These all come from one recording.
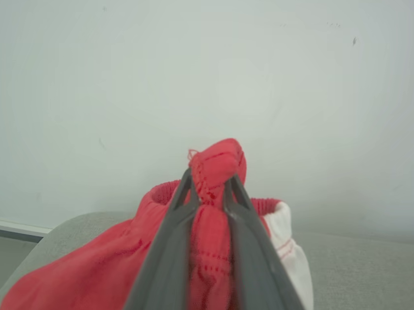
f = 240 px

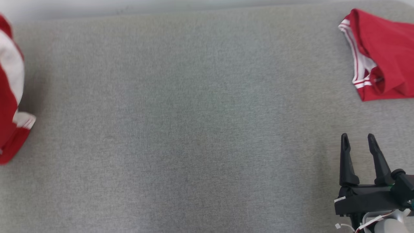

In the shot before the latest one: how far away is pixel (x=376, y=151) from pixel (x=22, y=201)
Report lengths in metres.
Just about 0.798 m.
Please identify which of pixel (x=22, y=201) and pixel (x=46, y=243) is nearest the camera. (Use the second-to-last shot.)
Pixel (x=46, y=243).
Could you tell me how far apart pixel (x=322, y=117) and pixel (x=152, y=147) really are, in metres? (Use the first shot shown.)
It comes to 0.310 m.
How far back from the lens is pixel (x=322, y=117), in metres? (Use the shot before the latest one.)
Roughly 0.403 m from the viewpoint.
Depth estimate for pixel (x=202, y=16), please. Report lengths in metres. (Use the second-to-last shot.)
The camera is 0.356 m from pixel (x=202, y=16).
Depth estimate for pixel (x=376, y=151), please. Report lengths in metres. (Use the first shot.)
It's about 0.420 m away.
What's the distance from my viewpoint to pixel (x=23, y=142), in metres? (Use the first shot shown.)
0.491 m from the camera.
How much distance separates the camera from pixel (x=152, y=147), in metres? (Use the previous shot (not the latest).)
Roughly 0.463 m from the viewpoint.
